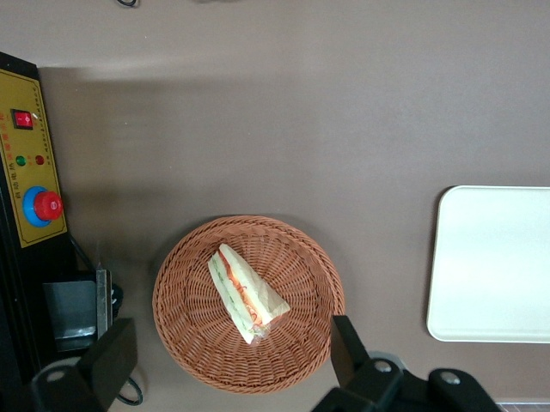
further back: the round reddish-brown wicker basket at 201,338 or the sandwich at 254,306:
round reddish-brown wicker basket
